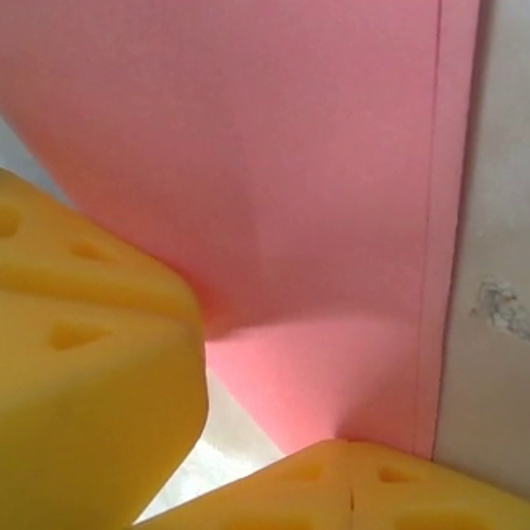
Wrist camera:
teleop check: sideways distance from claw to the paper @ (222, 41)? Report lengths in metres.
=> Left by 0.016 metres.
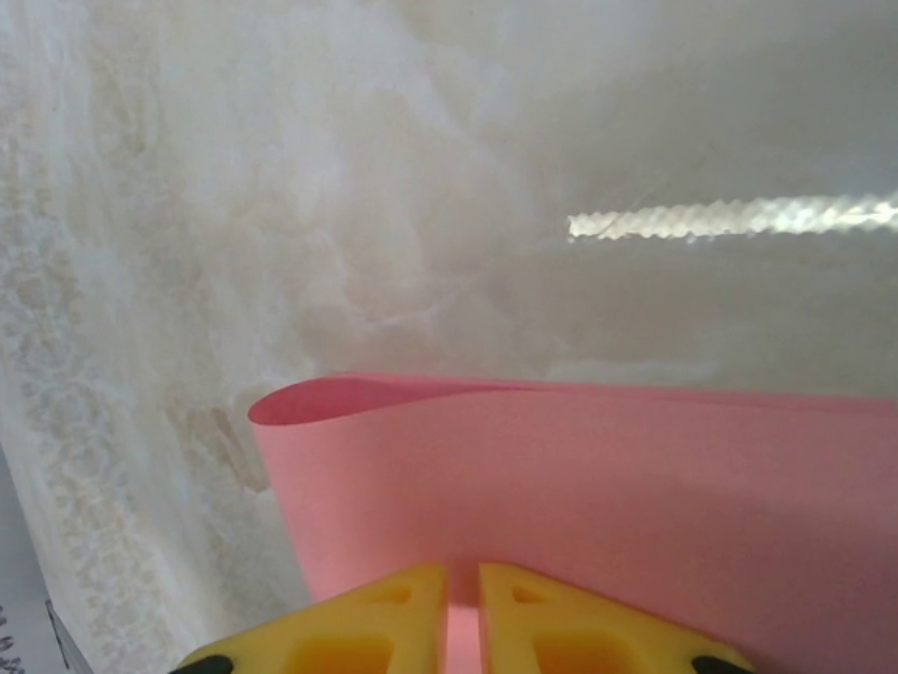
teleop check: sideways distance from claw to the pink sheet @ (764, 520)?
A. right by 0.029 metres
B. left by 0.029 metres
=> A
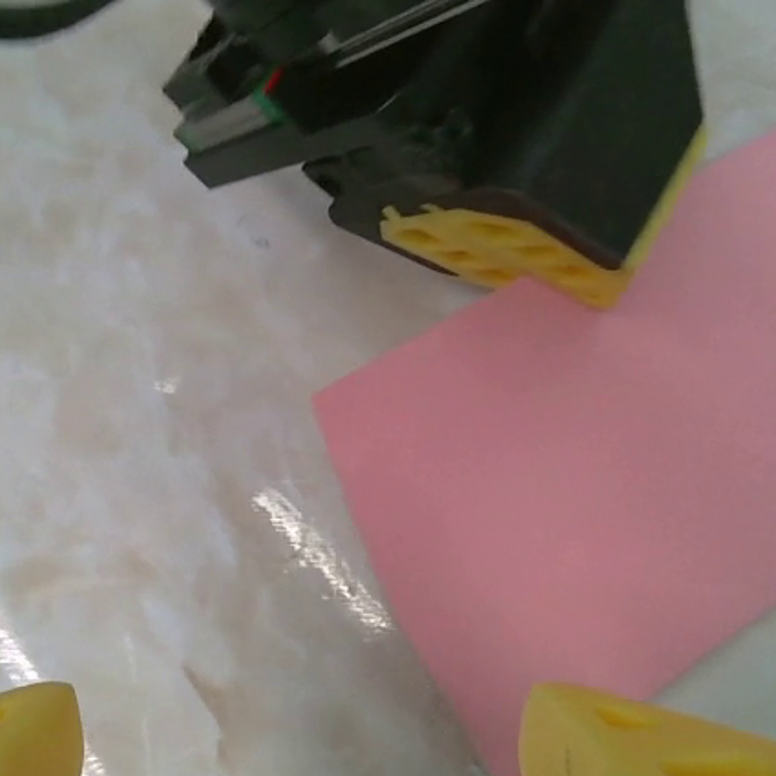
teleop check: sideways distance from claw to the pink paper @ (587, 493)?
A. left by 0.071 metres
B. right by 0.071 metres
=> B
